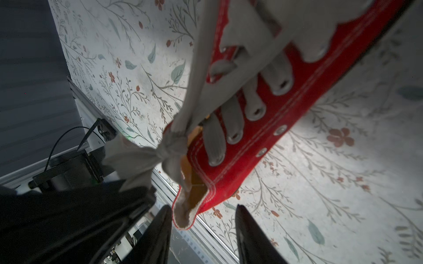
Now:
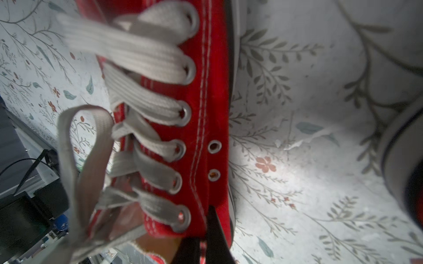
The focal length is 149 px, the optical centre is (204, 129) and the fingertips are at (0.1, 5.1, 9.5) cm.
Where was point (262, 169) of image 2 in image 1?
[335, 143]
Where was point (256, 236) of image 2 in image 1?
[306, 218]
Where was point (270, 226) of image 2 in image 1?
[329, 209]
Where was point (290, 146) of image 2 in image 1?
[382, 116]
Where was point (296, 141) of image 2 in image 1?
[392, 109]
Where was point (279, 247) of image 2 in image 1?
[335, 234]
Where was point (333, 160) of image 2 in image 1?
out of view
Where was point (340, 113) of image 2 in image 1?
out of view
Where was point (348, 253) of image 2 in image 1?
out of view
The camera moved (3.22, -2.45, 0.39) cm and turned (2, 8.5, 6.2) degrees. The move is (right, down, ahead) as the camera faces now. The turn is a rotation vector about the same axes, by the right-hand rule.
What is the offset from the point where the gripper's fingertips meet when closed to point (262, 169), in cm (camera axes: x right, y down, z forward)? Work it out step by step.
Match in image 1: (335, 143)
Lens distortion: small
Corrected for the turn = (335, 143) rotated by (-2, -8.5, -6.2) degrees = (301, 135)
Shift in x = 301 - 262 = 39 px
Pixels from centre = 301 - 204 = 97 px
Depth = (focal length × move right - pixels from centre × move ahead) / shift = (149 × 3.22 - 97 × 0.39) / 39 = (479.78 - 37.83) / 39 = 441.95 / 39 = 11.3 cm
Right of the camera = (x - centre x) × depth / focal length = (262 - 204) × 11.3 / 149 = 4.4 cm
Down from the camera = (y - centre y) × depth / focal length = (169 - 129) × 11.3 / 149 = 3.0 cm
From the fingertips = (right, down, depth) - fingertips = (4.4, 3.0, 11.3) - (0.1, 5.1, 9.5) = (4.3, -2.1, 1.8) cm
Between the fingers? no
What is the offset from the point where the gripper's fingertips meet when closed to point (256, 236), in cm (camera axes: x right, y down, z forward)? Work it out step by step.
Match in image 1: (306, 218)
Lens distortion: small
Corrected for the turn = (306, 218) rotated by (-2, -8.5, -6.2) degrees = (286, 207)
Shift in x = 286 - 256 = 30 px
Pixels from centre = 286 - 204 = 82 px
Depth = (focal length × move right - pixels from centre × move ahead) / shift = (149 × 3.22 - 82 × 0.39) / 30 = (479.78 - 31.98) / 30 = 447.8 / 30 = 14.9 cm
Right of the camera ≈ 5.2 cm
Down from the camera ≈ 10.0 cm
From the fingertips = (right, down, depth) - fingertips = (5.2, 10.0, 14.9) - (0.1, 5.1, 9.5) = (5.1, 4.9, 5.4) cm
Between the fingers? no
